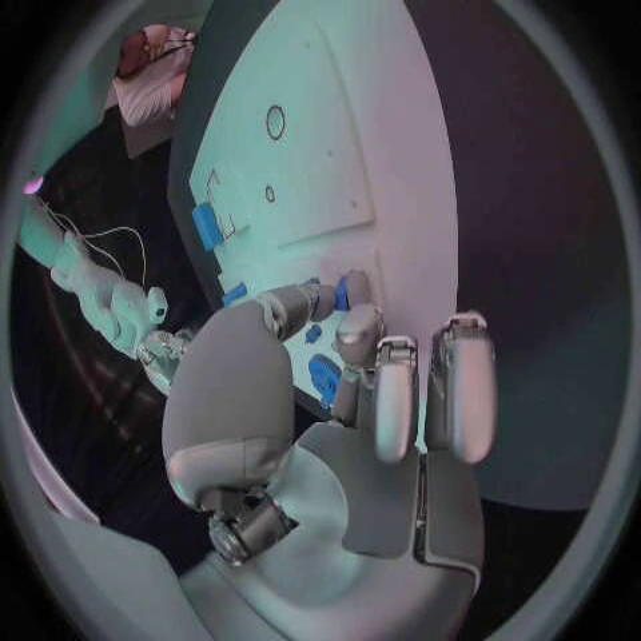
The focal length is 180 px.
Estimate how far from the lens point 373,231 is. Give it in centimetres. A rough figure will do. ~11 centimetres
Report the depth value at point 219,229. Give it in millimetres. ~238 millimetres
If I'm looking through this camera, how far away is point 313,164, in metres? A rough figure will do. ~0.11 metres
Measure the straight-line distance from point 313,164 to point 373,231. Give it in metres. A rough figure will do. ~0.05 metres
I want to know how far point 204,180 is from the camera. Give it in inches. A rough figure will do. ~8 inches
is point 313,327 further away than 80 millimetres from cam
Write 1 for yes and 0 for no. 1
